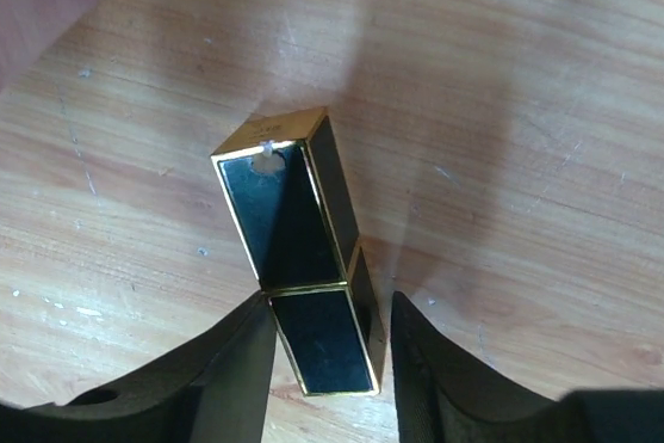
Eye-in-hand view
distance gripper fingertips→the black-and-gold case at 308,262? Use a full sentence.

The distance separating the black-and-gold case at 308,262 from the fingertips is 2.7 centimeters.

